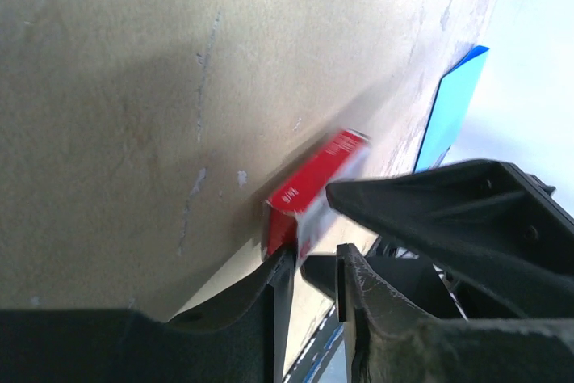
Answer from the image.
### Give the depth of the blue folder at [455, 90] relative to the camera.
About 19.0 in from the camera.

